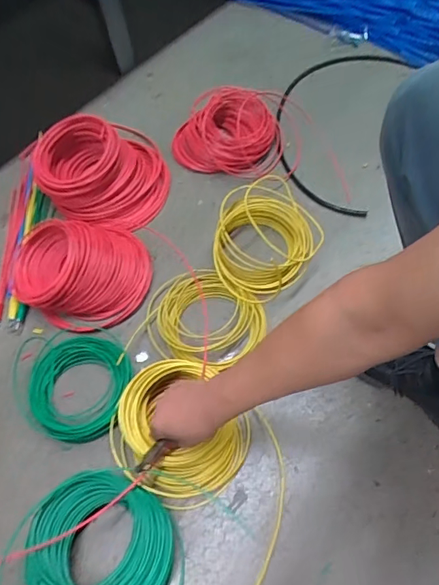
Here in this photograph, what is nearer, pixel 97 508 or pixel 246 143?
pixel 97 508

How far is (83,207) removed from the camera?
936 mm

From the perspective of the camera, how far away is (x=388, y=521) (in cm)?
68.3

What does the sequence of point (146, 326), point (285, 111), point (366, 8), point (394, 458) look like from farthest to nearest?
point (366, 8) → point (285, 111) → point (146, 326) → point (394, 458)

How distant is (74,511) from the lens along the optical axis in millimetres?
662

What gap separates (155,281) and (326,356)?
1.863ft

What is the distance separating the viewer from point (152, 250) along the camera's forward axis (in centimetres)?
91.8

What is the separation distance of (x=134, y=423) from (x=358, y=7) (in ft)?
4.249

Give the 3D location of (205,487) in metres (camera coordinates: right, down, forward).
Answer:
(-0.022, 0.300, 0.703)

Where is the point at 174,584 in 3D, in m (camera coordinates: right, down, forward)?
(-0.066, 0.428, 0.669)

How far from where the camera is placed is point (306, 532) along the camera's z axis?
680mm

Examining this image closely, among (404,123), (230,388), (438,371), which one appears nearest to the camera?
(404,123)

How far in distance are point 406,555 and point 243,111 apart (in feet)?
2.905

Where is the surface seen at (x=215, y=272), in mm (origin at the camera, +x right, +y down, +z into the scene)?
(-7, -38, 865)

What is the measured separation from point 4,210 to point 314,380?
80.7 centimetres

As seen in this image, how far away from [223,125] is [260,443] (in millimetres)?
722

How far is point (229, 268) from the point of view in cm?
85.7

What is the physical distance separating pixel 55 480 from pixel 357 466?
48.2 centimetres

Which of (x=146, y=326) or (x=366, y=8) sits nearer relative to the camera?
(x=146, y=326)

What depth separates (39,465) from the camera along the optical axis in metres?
0.751

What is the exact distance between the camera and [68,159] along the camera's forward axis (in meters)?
1.066

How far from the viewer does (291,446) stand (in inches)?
29.10

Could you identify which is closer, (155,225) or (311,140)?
(155,225)
